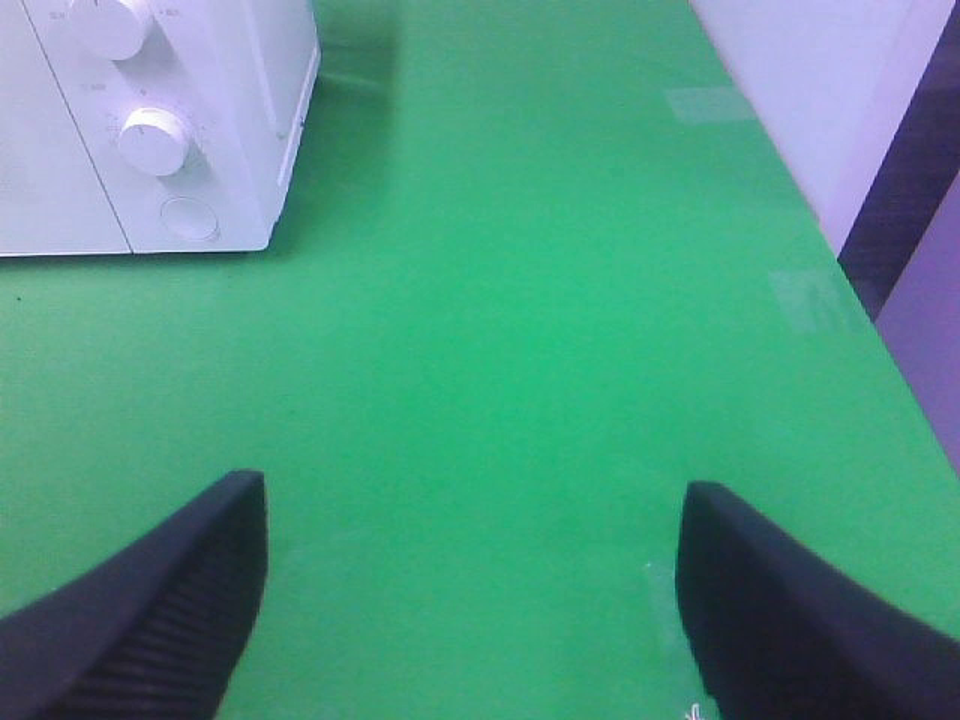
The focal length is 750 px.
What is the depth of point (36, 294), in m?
0.51
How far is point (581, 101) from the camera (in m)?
0.68
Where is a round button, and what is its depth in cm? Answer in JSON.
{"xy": [111, 29], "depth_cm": 38.4}
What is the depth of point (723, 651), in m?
0.10
